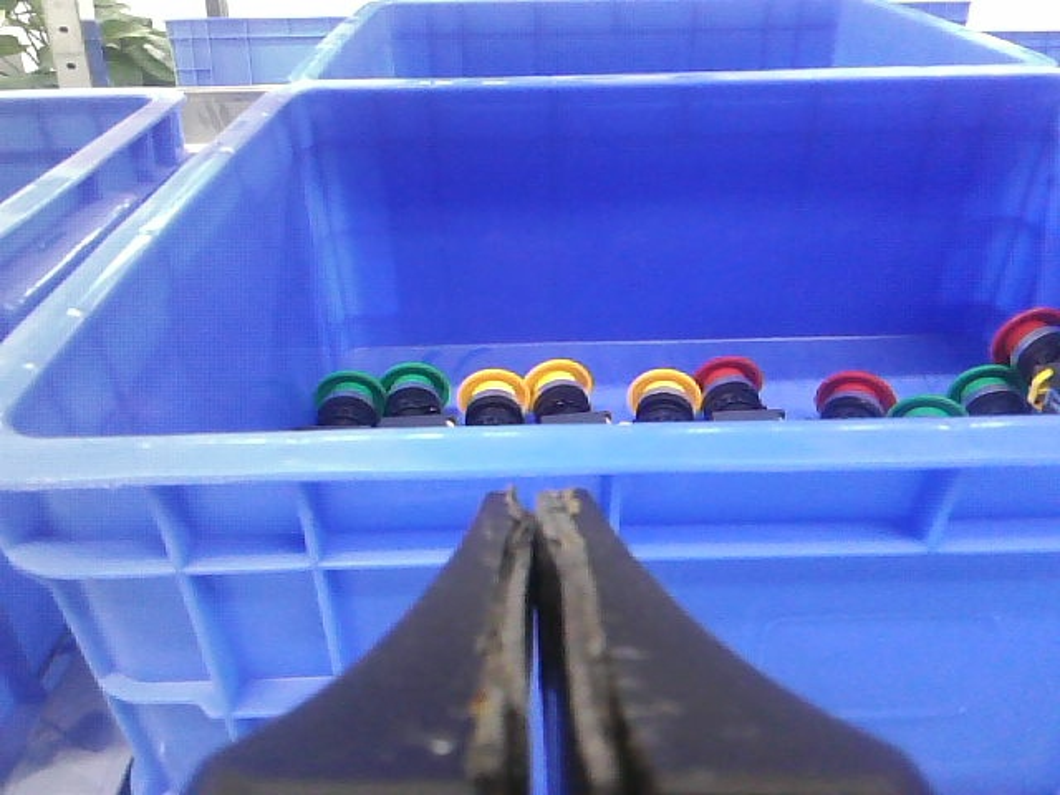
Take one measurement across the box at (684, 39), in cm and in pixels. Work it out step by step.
Actual size ≈ 43.6 cm
Opposite edges: (325, 39), (991, 39)
Size in the image = 991 − 325 = 666 px
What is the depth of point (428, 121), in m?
0.426
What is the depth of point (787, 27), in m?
0.709
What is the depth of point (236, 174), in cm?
33.1
